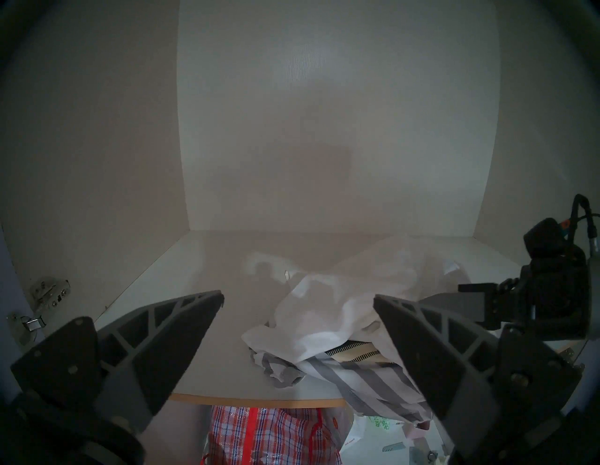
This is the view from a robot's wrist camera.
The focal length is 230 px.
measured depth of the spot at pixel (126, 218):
40.7 cm.
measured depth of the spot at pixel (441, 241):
69.7 cm.
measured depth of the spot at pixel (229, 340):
31.3 cm.
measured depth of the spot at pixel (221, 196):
66.8 cm.
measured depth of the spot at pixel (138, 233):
44.7 cm.
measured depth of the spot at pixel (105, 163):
33.8 cm.
